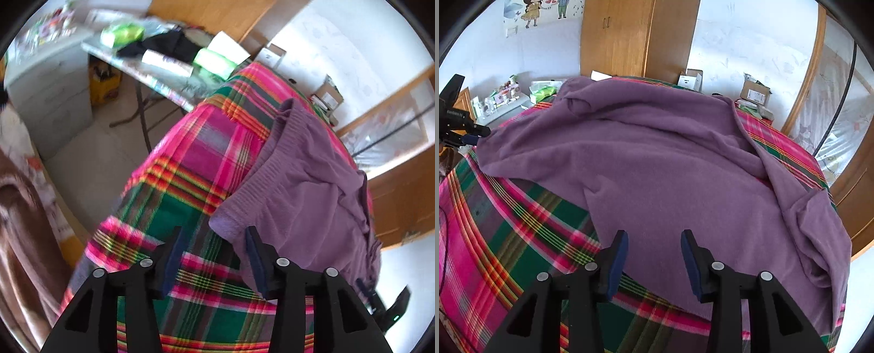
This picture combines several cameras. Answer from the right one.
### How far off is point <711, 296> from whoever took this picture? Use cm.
Around 6.3 centimetres.

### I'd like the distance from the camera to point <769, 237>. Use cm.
The camera is 13.5 centimetres from point <769, 237>.

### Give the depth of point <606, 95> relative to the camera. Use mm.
It's 205 millimetres away.

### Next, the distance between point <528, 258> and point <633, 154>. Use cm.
Close to 14.4 centimetres.

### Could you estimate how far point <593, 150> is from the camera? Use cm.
About 16.4 centimetres from the camera.

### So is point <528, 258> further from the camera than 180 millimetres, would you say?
no

